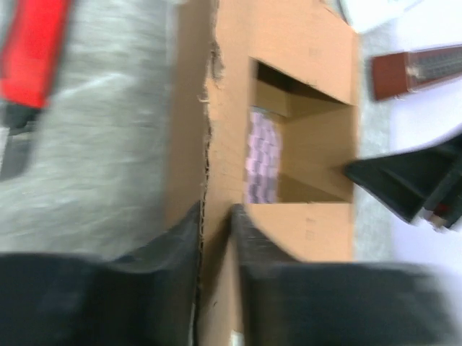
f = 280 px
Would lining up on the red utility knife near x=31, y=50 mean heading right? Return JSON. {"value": false}
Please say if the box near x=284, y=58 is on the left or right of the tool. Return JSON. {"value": "right"}
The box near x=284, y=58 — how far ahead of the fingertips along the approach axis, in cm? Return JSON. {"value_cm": 13.7}
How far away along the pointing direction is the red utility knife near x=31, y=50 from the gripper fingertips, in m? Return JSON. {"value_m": 0.090}
